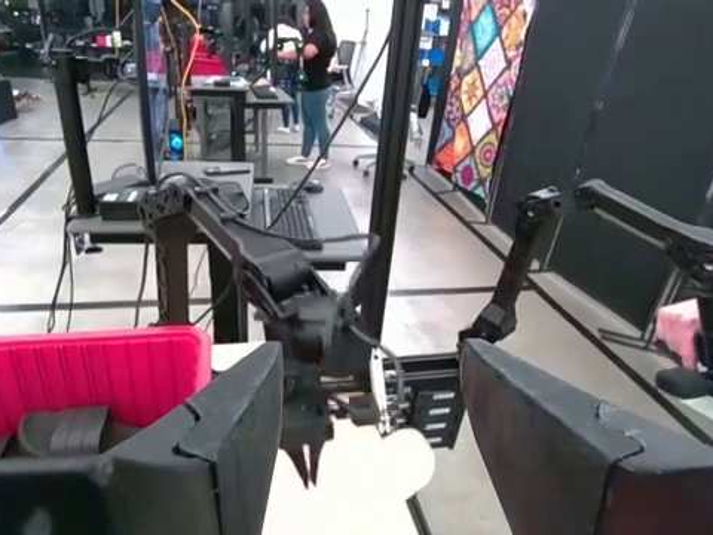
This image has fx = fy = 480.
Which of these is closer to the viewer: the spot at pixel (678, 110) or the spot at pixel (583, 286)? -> The spot at pixel (678, 110)
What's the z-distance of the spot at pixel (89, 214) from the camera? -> Roughly 123 centimeters
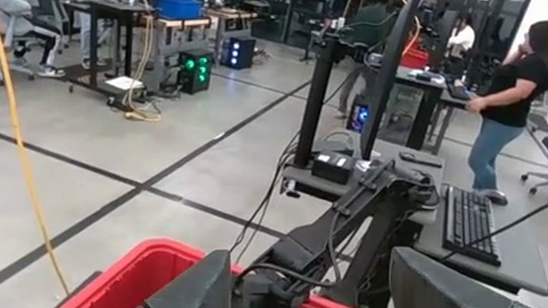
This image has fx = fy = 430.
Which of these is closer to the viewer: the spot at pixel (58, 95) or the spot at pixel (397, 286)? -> The spot at pixel (397, 286)
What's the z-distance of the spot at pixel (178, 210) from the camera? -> Roughly 280 centimeters
